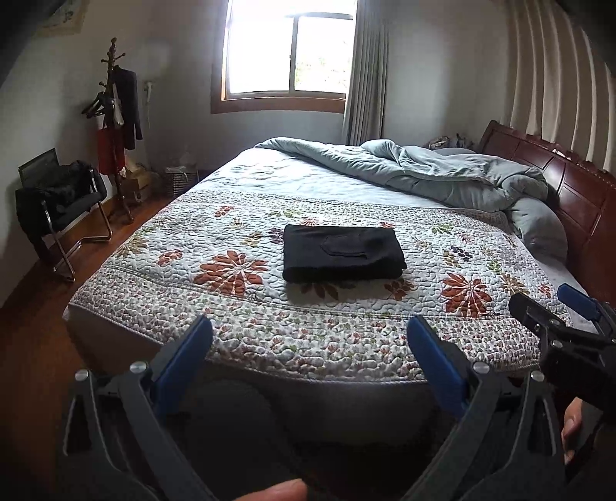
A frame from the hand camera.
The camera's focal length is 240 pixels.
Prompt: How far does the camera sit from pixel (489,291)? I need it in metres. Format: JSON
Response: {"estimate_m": 0.54}

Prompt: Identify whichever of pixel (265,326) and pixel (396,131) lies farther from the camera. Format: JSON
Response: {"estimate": "pixel (396,131)"}

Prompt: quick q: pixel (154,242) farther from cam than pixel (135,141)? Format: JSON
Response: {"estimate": false}

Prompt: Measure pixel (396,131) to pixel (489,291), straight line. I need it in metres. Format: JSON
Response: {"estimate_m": 2.03}

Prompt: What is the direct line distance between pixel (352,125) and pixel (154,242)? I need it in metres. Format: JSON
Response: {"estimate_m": 2.00}

